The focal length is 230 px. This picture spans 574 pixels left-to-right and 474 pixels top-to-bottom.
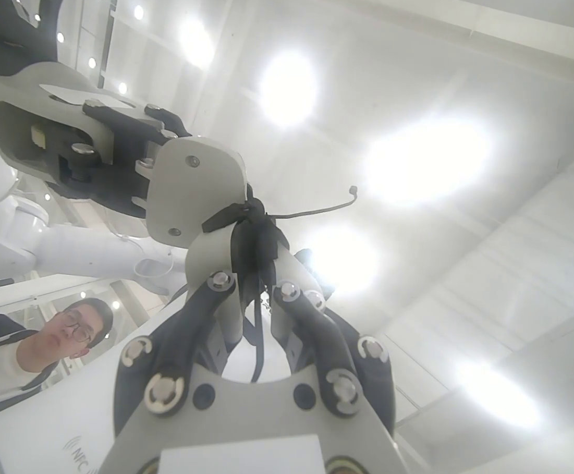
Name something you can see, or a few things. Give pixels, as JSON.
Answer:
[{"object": "zip tie", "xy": [315, 210]}]

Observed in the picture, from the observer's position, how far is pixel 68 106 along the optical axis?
3.22 inches

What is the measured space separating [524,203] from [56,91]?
17.129 ft

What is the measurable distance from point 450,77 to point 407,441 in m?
5.90

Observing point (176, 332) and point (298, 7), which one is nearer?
point (176, 332)

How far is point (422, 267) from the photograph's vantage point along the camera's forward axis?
4.38 metres

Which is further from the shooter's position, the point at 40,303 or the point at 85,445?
the point at 40,303

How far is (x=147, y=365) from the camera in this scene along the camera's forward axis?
0.07 metres

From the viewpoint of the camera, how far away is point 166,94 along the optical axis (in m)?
4.25

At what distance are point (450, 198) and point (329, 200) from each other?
1859 millimetres

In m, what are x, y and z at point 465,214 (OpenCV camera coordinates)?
(2.782, -0.379, 4.071)

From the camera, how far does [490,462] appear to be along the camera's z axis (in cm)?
366.2

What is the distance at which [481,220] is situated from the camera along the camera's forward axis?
4055mm

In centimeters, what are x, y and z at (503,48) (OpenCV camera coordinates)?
(284.4, -252.3, 341.4)

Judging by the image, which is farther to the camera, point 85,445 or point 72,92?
point 85,445

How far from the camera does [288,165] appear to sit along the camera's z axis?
4298mm

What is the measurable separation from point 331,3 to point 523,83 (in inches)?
114.97

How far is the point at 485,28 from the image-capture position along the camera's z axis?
3.21 m
